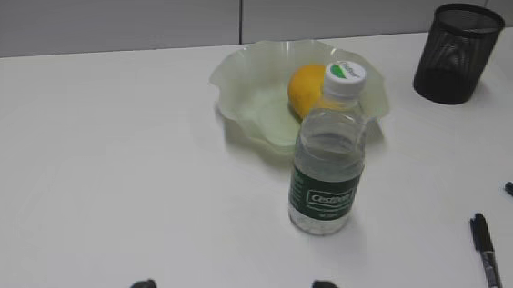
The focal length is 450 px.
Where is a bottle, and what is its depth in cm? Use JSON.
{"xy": [329, 154], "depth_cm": 37.1}
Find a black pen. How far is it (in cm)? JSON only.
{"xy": [481, 237], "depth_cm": 43.5}
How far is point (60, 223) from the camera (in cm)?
45.6
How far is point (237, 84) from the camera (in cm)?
57.5
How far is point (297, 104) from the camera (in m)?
0.548
